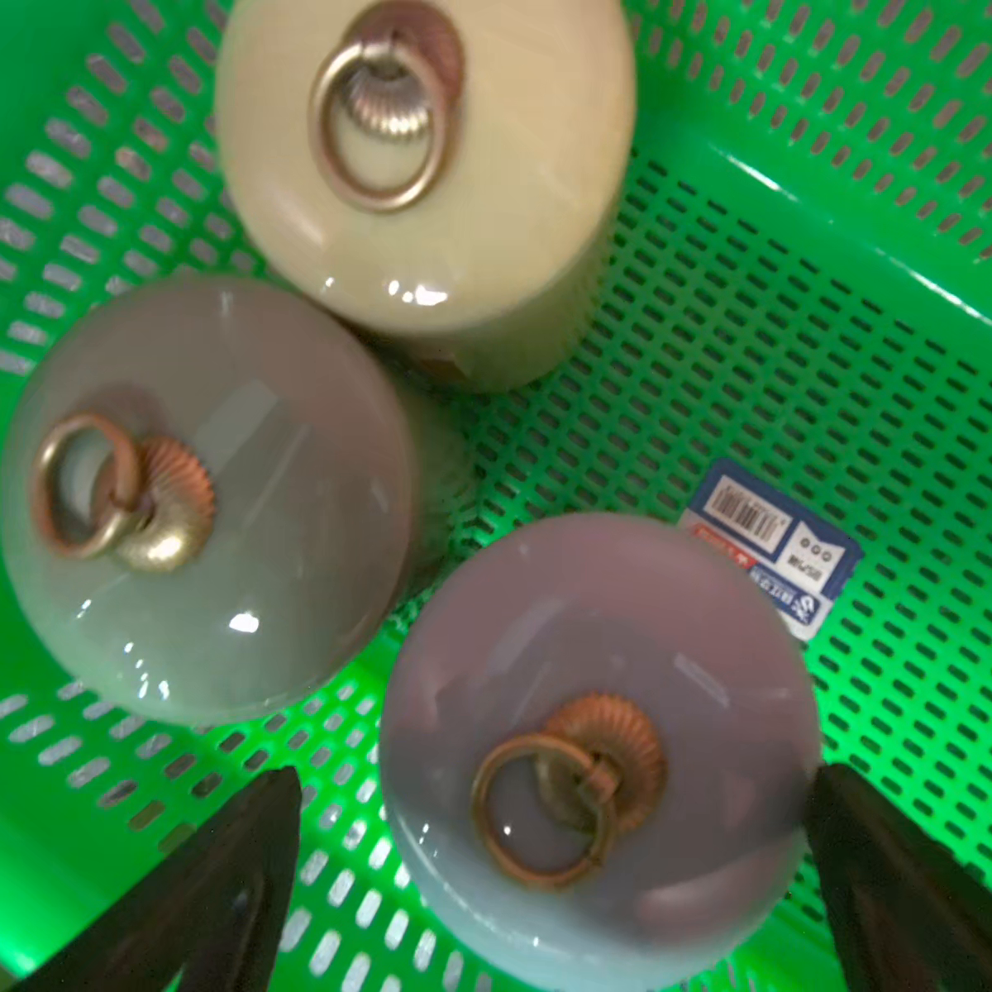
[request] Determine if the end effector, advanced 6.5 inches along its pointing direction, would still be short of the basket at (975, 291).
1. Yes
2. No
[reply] 2
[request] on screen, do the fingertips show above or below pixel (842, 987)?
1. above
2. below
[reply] 1
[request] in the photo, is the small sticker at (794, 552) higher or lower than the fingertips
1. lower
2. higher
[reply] 2
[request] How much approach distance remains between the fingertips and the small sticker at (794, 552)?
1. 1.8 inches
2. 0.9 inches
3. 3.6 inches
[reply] 3
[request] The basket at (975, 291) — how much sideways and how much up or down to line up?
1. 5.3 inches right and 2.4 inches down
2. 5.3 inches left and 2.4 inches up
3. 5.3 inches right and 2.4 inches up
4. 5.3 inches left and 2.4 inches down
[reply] 3
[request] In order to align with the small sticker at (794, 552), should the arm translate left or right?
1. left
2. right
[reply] 2
